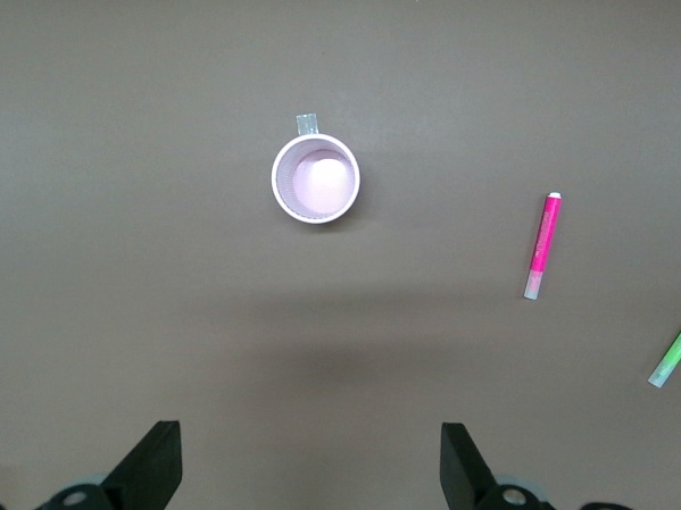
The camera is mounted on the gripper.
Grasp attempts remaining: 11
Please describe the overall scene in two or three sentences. The photo looks down on a plain, dull grey-brown surface on which a few everyday items rest, among them a cup with a handle and some felt-tip pens. Two dark gripper fingers enter from the bottom edge. Most of the surface is empty.
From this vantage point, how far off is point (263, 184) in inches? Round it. 21 inches
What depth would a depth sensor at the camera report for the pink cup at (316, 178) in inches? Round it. 21 inches
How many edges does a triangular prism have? Nine edges
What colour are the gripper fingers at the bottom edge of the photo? The gripper fingers are black.
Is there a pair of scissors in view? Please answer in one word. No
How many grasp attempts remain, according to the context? There are 11 grasp attempts remaining.
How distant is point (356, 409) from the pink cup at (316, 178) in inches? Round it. 12 inches
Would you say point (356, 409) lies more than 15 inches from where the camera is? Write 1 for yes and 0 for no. 1
